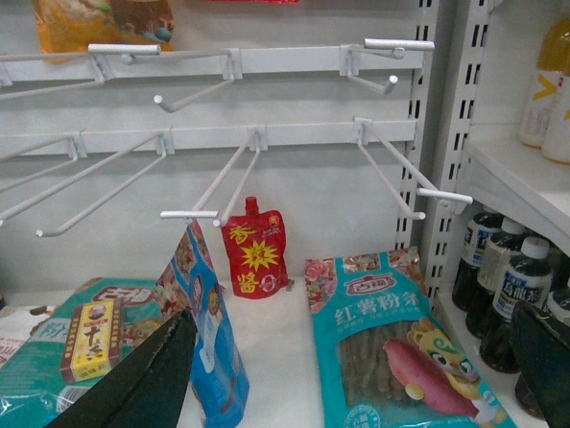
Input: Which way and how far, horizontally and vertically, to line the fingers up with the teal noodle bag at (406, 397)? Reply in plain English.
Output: To face the teal noodle bag at (406, 397) head-on, the hand should translate 9.2 cm right and 29.2 cm down.
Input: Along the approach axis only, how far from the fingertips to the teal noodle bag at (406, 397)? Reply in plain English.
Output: The remaining forward travel before the fingers are even with the teal noodle bag at (406, 397) is 19.8 cm.
